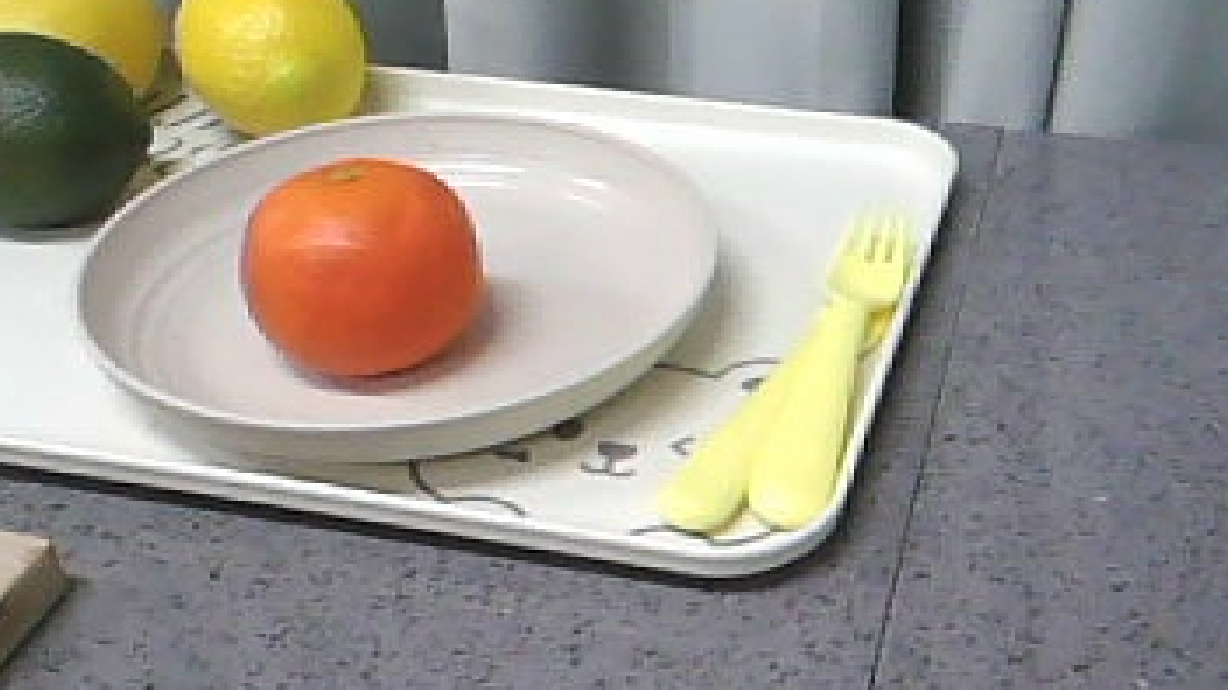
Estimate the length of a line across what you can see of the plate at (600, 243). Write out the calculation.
True size ≈ 19.4 cm
Edge pixels: (78, 313), (716, 262)
Apparent size = sqrt((716 - 78)^2 + (313 - 262)^2) = 640 px
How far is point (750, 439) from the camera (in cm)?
48.7
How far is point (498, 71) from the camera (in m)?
0.718
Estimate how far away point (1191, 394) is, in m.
0.520
